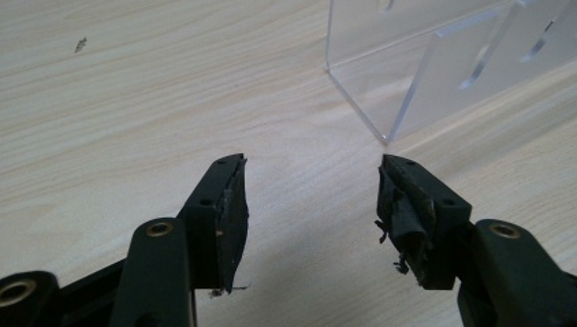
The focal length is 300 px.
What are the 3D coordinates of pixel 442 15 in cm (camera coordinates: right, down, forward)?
(10.5, -10.1, 20.1)

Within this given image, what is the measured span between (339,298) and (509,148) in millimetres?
124

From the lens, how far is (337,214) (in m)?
0.148

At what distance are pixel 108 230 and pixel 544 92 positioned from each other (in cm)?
26.3

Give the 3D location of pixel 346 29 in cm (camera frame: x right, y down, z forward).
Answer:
(3.4, -7.9, 17.5)

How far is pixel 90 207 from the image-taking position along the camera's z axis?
0.153 m

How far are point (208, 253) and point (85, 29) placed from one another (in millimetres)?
245

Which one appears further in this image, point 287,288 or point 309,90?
point 309,90

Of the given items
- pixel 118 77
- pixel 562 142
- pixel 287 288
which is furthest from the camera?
pixel 118 77

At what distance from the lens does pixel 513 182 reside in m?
0.151

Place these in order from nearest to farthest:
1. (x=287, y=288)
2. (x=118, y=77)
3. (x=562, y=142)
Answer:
(x=287, y=288) < (x=562, y=142) < (x=118, y=77)

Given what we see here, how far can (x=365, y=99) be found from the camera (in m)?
0.185

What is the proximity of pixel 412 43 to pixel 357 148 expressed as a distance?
0.318 ft

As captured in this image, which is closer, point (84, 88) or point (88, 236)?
point (88, 236)

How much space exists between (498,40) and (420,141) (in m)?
0.060

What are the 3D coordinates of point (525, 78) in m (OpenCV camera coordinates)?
(0.146, -0.052, 0.181)

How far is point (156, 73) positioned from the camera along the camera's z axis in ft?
0.656

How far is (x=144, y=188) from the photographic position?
6.23 inches

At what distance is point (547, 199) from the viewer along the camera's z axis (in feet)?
0.476

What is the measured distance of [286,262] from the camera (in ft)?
0.451

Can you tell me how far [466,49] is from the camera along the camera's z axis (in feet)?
0.393

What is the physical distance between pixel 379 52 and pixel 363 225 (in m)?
0.123
